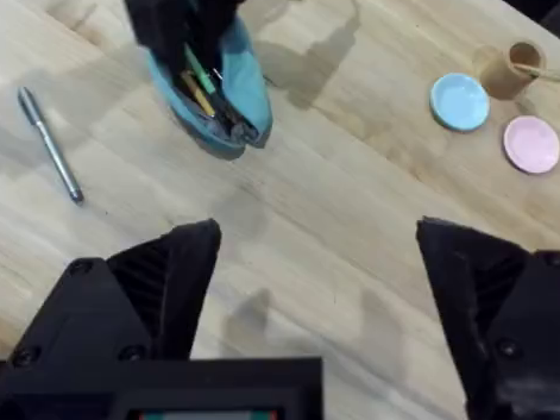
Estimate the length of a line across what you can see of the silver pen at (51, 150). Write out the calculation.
Physical span ≈ 14.8 cm
Edges: (20, 88), (79, 204)
Apparent span = √((79 - 20)² + (204 - 88)²) = 130 px
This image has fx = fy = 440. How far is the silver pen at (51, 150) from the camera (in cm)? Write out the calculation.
Distance from the camera = focal length × physical span / apparent span = 440 × 14.8 / 130 = 50.1 cm
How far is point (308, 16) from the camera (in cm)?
57.2
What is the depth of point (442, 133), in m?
0.561
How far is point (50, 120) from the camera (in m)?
0.486
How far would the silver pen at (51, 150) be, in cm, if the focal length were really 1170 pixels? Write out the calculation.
Distance from the camera = focal length × physical span / apparent span = 1170 × 14.8 / 130 = 133.2 cm
